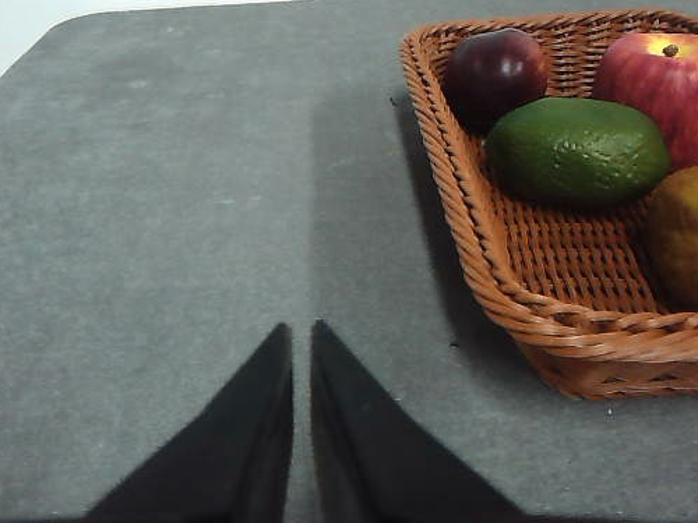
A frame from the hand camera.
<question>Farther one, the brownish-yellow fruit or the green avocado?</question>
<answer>green avocado</answer>
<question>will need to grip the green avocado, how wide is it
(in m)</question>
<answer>0.054</answer>
